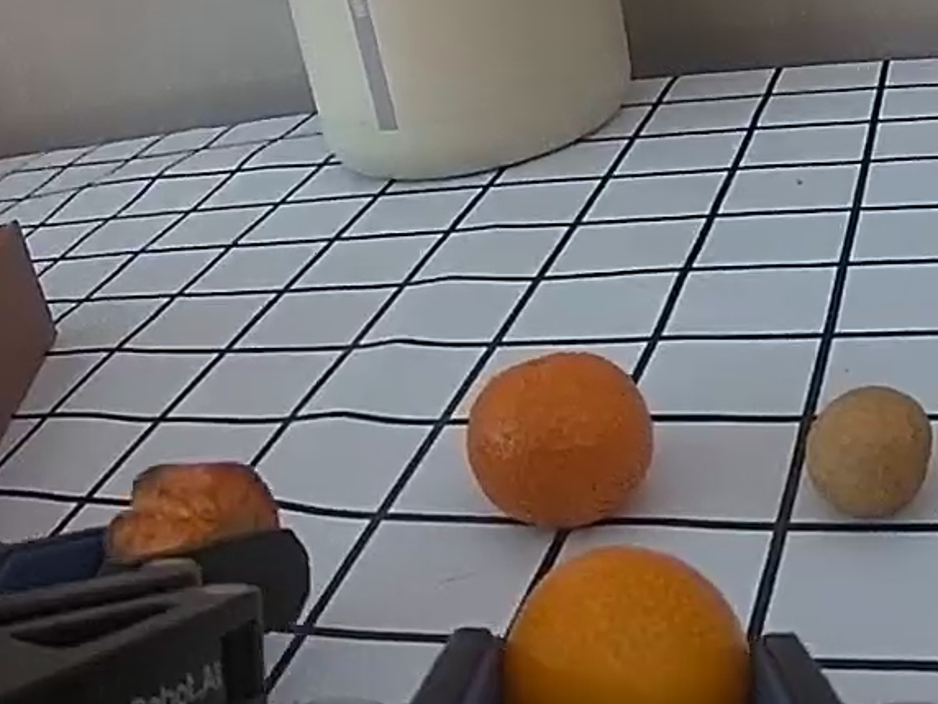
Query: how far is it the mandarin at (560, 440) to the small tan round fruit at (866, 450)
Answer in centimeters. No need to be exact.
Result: ~6 cm
